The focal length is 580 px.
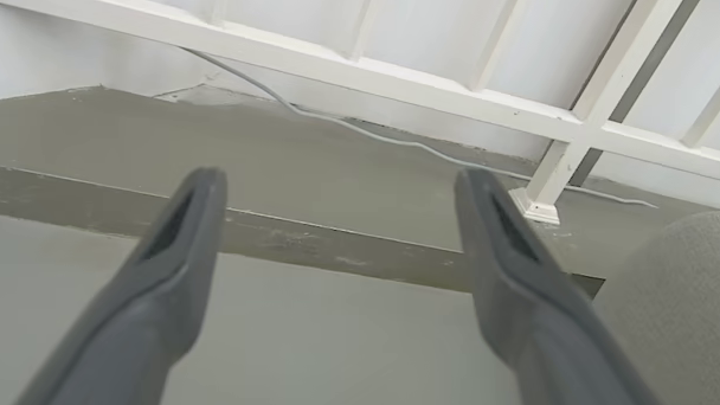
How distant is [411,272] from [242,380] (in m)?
0.296

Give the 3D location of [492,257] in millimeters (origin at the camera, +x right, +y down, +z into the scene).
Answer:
(19, 8, 85)

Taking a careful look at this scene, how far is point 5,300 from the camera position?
1.944 ft

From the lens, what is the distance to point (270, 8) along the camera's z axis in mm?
942

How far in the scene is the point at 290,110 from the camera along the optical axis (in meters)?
0.976

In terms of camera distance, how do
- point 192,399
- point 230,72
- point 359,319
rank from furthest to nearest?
point 230,72 → point 359,319 → point 192,399

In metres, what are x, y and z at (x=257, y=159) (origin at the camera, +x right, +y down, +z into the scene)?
(-0.148, -0.063, 0.827)

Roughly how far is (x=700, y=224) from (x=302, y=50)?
1.634ft

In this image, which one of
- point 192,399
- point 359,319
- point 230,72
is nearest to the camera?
point 192,399

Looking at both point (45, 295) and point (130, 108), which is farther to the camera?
point (130, 108)

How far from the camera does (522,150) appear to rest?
1119mm

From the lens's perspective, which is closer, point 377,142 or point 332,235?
point 332,235

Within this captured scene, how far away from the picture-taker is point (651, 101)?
1.081m

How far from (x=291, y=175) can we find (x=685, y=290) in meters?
0.494

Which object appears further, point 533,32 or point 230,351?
point 533,32

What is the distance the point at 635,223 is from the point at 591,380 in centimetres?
110.0

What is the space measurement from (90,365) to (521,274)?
0.056m

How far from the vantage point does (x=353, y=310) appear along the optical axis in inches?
29.93

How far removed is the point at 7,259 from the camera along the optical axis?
0.631 m

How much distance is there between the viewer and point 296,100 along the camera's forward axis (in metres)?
1.007

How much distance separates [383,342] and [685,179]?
0.803 m

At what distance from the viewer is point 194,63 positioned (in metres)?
0.951

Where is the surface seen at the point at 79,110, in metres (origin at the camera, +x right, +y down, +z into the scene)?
(-0.391, -0.128, 0.773)
